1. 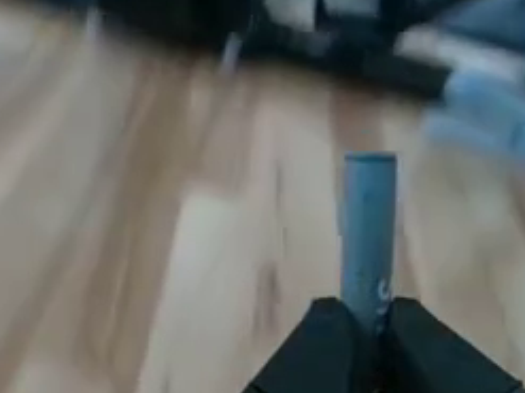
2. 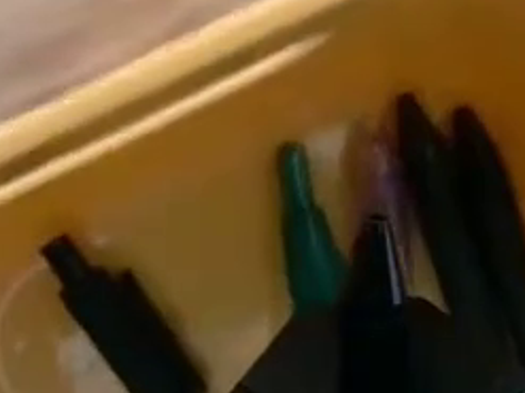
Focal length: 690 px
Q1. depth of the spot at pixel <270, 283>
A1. around 14.3 cm

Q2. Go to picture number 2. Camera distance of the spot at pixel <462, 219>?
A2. around 13.8 cm

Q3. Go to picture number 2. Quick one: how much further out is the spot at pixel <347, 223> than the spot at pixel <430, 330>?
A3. around 5.3 cm

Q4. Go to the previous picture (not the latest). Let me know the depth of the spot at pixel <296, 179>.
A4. around 43.0 cm

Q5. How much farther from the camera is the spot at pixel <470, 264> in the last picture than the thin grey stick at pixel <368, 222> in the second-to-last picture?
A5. 3.7 cm

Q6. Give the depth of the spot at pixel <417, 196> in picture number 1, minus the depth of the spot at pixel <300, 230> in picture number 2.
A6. 31.5 cm

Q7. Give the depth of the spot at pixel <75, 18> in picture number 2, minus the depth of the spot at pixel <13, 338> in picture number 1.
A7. -14.5 cm

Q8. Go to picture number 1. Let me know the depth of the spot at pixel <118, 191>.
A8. around 37.5 cm

